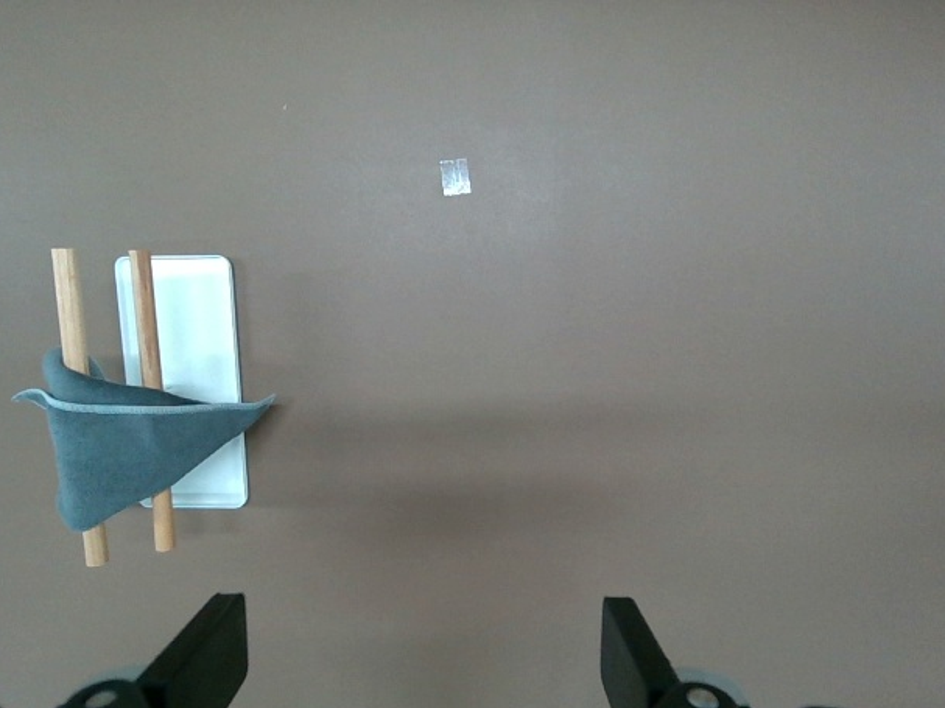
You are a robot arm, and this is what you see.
How far ahead of your fingertips is the cloth located at 128,442, counting only the way the gripper faces? (Unit: metres) A rough figure will do. Leave out the unit.
0.28
What direction, left or right, puts the gripper in line with the cloth located at 128,442?
left
